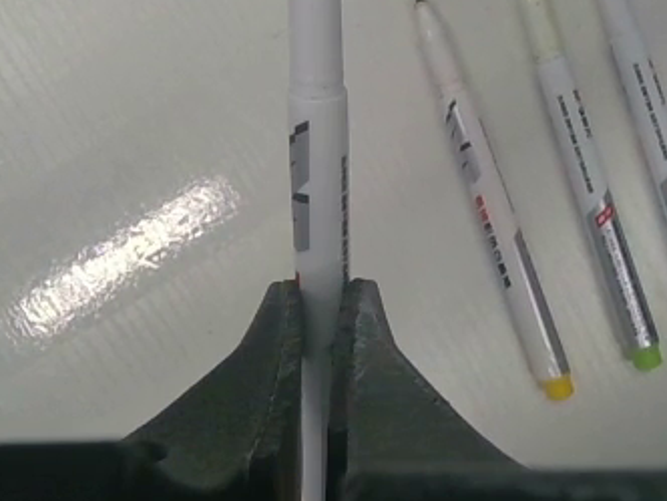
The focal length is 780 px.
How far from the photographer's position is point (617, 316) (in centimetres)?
24.2

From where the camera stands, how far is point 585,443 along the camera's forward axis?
25.2 centimetres

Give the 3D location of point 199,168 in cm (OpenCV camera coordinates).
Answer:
(-4.1, -2.6, 24.3)

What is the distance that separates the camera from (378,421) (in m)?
0.09

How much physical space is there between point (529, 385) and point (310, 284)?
0.14 metres

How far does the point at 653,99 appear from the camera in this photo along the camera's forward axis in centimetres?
22.8

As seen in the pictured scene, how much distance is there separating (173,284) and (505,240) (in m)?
0.10

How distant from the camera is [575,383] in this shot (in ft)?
0.82

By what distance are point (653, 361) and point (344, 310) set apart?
150 mm

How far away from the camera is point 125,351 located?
9.94 inches

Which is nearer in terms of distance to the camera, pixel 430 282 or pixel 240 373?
pixel 240 373

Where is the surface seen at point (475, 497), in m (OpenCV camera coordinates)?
(0.006, 0.011, 0.035)

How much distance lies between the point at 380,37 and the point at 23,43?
11.0cm

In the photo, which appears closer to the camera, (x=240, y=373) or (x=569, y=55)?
(x=240, y=373)

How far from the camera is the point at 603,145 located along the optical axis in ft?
0.78

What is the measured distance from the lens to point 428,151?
0.24 meters

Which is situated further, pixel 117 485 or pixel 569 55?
pixel 569 55

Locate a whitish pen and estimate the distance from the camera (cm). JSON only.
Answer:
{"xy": [318, 99], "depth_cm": 11.8}
